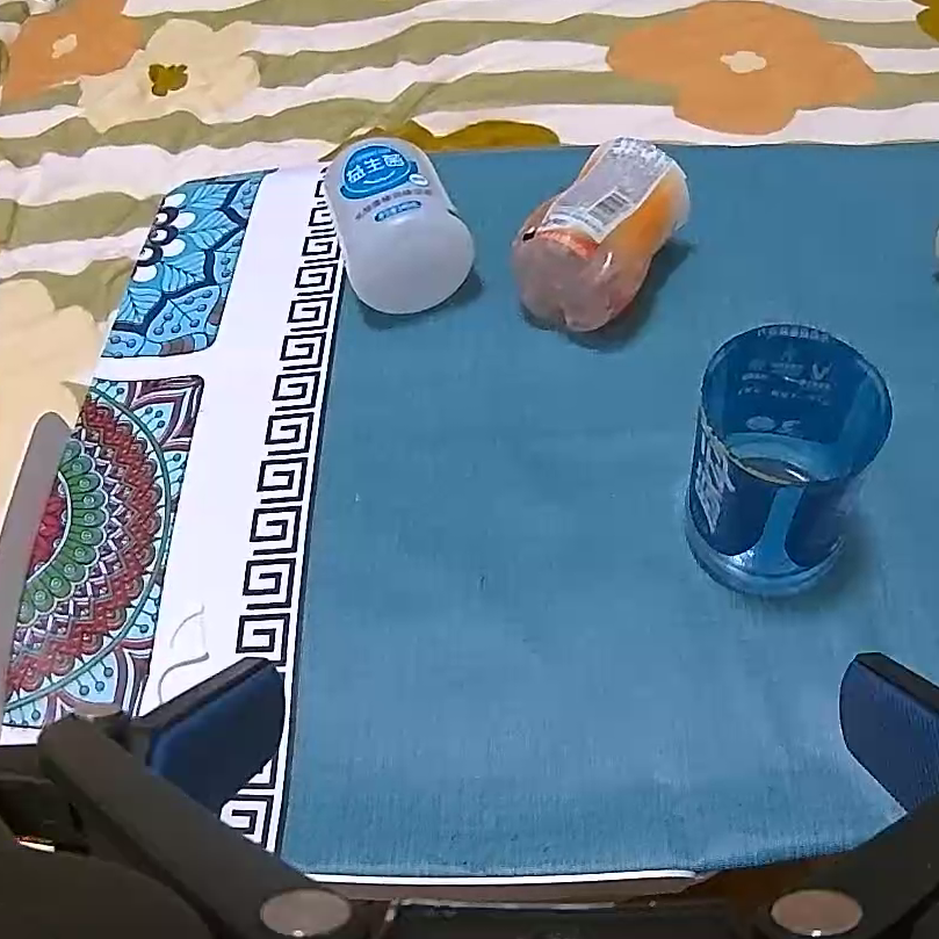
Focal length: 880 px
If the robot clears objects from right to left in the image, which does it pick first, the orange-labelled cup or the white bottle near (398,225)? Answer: the orange-labelled cup
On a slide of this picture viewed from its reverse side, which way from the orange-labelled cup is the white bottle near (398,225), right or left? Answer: right
